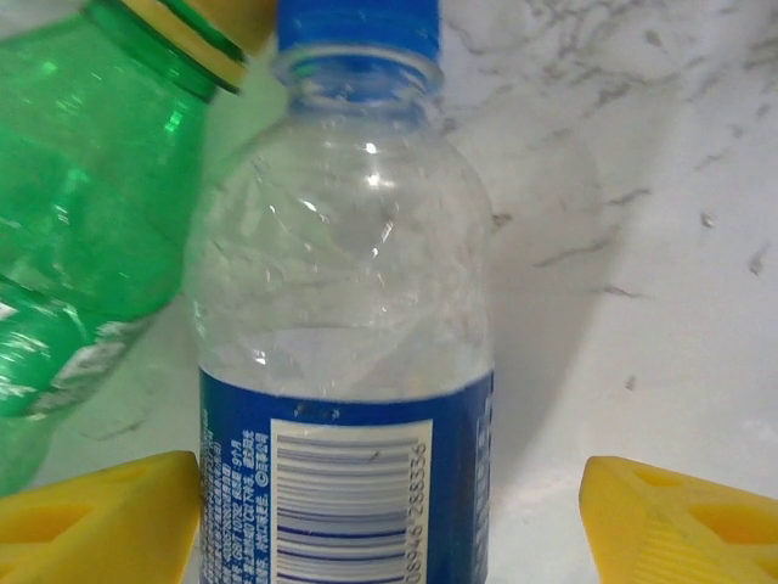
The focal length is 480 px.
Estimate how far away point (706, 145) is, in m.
0.103
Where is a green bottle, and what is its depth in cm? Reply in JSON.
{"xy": [110, 88], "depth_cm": 8.4}
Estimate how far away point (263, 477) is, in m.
0.072
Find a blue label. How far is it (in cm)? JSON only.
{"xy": [325, 492], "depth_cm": 7.0}
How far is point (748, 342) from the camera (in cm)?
10.7
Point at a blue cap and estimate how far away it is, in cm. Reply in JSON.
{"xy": [406, 24], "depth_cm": 8.0}
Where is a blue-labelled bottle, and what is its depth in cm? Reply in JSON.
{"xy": [336, 274], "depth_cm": 7.6}
